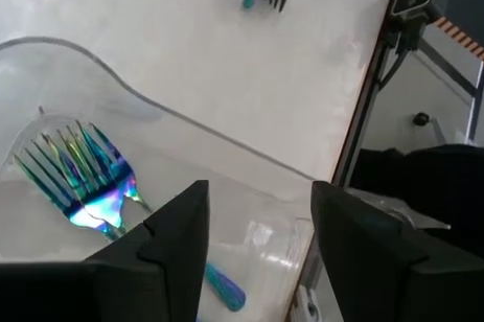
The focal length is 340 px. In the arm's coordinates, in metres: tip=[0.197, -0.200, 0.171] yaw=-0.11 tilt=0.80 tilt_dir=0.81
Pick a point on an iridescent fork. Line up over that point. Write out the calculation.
Iridescent fork: at (81, 176)
Going straight down, the gripper lands at: (119, 213)
Error right in the picture ≈ -0.030 m
Error up in the picture ≈ 0.027 m
Picture right, in the arm's axes = (cos(yaw), sin(yaw)) = (cos(-0.11), sin(-0.11)) = (0.994, -0.110)
Picture up, in the arm's axes = (-sin(yaw), cos(yaw)) = (0.110, 0.994)
Move = error right · picture right + error up · picture up = -0.030 · (0.994, -0.110) + 0.027 · (0.110, 0.994) = (-0.027, 0.030) m
Target = tip + move = (0.197, -0.200) + (-0.027, 0.030) = (0.170, -0.170) m
Length of the move = √((-0.027)² + 0.030²) = 0.040 m
Lined up to begin with (within 0.02 m)? 0.040 ≥ 0.02, so no
